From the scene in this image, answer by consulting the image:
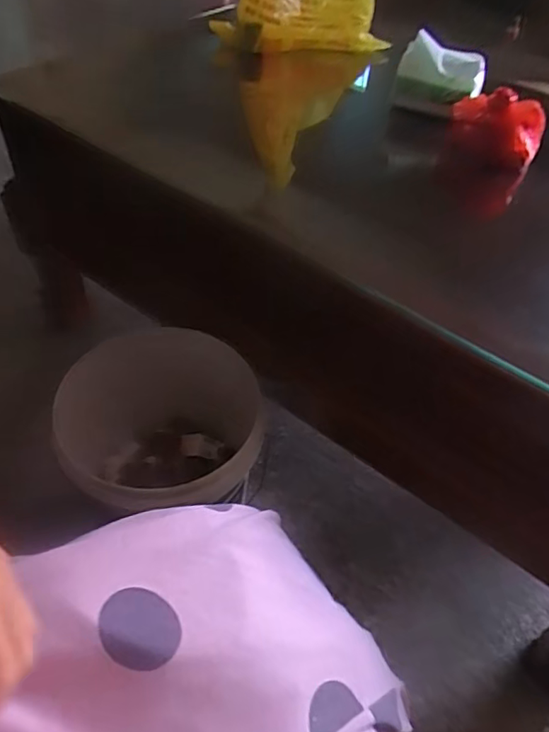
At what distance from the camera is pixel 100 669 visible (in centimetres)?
32.6

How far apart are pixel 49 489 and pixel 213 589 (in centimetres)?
62.5

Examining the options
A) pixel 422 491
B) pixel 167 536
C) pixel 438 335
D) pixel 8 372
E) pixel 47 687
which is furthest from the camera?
pixel 8 372

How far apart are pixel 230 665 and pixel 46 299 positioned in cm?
117.0

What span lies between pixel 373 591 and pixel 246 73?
1074 mm

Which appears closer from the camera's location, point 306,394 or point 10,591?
point 10,591

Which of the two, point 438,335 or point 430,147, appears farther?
point 430,147

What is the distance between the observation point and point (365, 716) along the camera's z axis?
1.228 feet

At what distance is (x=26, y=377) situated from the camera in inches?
51.60

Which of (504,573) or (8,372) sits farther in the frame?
(8,372)

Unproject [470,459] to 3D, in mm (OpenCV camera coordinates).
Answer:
(256, 121, 697)

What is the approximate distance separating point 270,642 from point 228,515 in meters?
0.113

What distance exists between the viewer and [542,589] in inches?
37.21

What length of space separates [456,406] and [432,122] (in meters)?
0.595

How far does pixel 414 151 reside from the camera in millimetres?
1040

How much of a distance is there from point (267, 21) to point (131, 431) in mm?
857

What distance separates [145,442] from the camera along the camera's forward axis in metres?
0.938

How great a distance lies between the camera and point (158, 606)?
1.179 ft

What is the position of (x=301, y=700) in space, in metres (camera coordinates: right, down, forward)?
(0.018, 0.221, 0.354)

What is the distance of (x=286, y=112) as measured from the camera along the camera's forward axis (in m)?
1.205

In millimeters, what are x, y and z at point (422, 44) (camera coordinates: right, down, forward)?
(253, -550, 917)

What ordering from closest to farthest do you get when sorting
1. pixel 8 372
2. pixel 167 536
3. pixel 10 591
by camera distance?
pixel 10 591 < pixel 167 536 < pixel 8 372

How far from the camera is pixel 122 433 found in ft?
3.022
